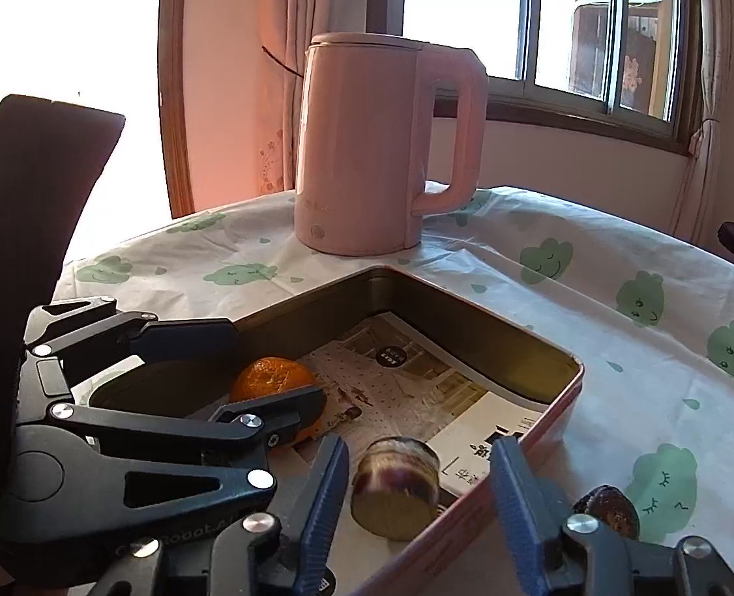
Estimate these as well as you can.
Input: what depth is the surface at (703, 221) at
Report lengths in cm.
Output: 159.5 cm.
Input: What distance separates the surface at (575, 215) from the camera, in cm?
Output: 34.7 cm.
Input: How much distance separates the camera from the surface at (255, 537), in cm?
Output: 6.7 cm.
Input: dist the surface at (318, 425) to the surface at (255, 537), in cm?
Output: 12.9 cm.
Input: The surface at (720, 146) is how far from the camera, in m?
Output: 1.408 m.
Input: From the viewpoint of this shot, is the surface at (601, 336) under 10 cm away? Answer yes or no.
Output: No.
